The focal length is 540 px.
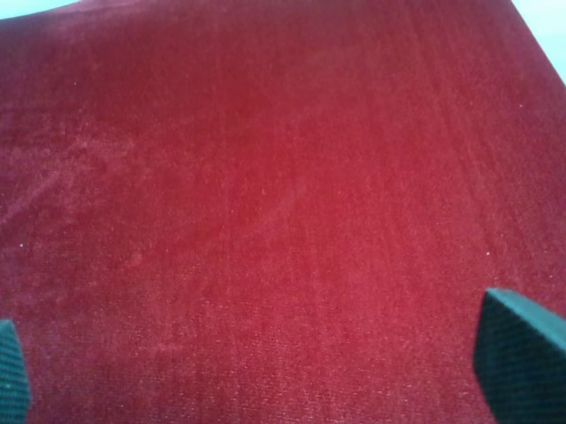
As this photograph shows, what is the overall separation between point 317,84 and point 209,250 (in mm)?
192

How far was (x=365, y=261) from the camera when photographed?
39.9 centimetres

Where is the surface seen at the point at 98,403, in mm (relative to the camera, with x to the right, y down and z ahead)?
(-124, 117, 357)

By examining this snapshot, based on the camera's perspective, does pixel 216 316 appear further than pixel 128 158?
No

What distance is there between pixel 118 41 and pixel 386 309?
384 mm

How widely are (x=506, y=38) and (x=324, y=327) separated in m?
0.34

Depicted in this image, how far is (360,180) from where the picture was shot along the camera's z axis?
438mm

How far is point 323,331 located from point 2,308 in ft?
0.77

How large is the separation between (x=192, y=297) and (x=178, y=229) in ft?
0.20

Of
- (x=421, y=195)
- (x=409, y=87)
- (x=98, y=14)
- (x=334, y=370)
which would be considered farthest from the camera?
(x=98, y=14)

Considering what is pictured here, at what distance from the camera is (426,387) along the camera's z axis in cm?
34.7

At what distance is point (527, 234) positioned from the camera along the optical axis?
40.2 centimetres

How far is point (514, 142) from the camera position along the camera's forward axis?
1.471 ft

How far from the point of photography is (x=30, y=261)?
0.42 metres

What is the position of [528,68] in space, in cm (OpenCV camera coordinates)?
(21.6, -13.9, 49.3)

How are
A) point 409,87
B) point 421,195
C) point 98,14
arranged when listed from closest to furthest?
point 421,195 < point 409,87 < point 98,14

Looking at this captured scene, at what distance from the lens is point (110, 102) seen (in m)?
0.51

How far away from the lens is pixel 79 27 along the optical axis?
0.57 meters

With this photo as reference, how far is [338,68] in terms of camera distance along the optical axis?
50.8cm

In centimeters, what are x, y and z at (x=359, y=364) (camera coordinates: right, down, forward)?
(4.7, 9.3, 35.8)

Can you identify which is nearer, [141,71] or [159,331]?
[159,331]

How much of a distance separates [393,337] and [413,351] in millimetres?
15

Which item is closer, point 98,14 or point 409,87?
point 409,87
